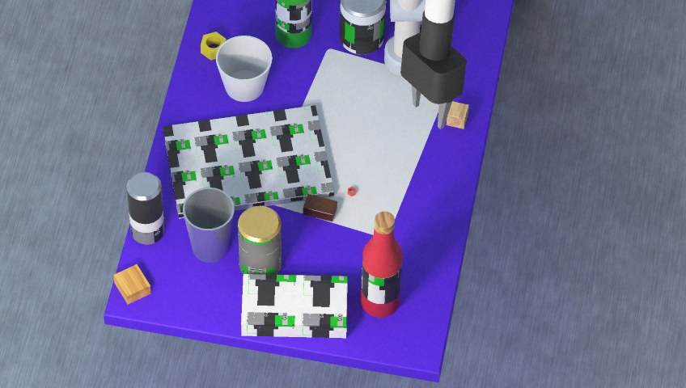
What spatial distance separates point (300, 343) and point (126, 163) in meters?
1.35

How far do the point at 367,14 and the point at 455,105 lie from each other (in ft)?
0.67

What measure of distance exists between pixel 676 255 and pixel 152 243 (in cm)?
144.5

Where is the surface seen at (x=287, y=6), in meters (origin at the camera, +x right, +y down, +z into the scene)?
(-0.090, -0.304, 4.314)

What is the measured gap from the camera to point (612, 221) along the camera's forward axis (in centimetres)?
530.7

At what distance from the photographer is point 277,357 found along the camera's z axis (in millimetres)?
5122

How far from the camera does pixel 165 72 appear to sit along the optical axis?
18.020 ft

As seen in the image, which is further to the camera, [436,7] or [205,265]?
[205,265]

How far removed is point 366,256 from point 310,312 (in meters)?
0.14

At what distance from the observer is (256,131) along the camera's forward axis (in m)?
4.29

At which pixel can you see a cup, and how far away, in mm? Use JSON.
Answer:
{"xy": [243, 66], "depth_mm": 4368}

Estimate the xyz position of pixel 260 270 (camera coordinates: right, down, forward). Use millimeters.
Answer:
(-128, 118, 4122)

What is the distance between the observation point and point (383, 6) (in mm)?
4323

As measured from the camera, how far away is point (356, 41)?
14.331ft

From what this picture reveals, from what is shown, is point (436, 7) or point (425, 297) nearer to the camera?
point (436, 7)

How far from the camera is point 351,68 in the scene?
4385 mm

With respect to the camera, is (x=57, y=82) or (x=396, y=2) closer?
(x=396, y=2)

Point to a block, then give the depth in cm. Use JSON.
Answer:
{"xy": [132, 284], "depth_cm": 412.0}

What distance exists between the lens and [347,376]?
5102 mm
